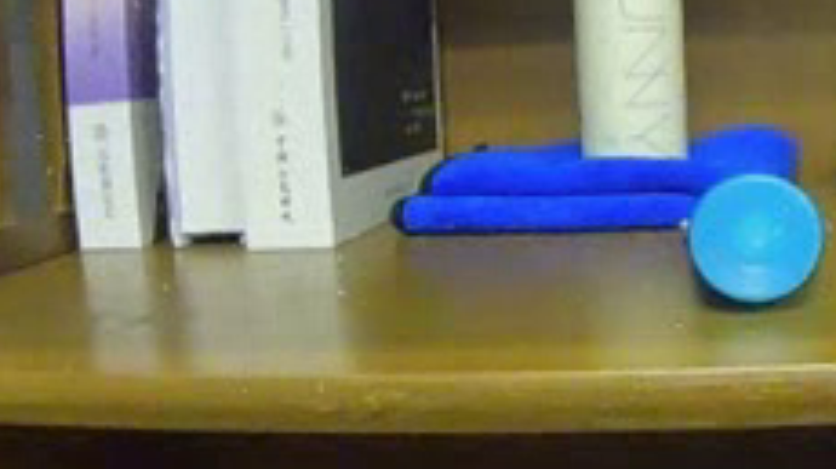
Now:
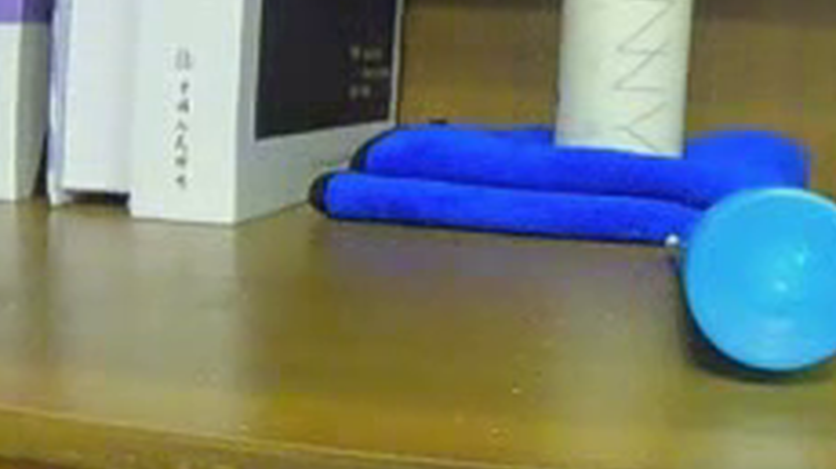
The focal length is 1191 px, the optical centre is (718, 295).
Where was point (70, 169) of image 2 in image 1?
[189, 216]
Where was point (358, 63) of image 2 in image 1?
[408, 104]
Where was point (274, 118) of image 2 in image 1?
[353, 157]
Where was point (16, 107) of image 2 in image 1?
[133, 170]
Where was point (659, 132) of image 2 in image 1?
[667, 138]
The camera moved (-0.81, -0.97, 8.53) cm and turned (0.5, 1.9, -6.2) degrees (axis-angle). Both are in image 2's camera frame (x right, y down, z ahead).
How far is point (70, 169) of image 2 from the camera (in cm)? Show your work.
Same point in image 1: (189, 216)
Lens distortion: too large to triangulate
Depth by eye ≈ 33.3 cm
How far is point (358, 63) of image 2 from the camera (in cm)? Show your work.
Same point in image 1: (408, 104)
Lens distortion: too large to triangulate
Depth by eye ≈ 42.1 cm
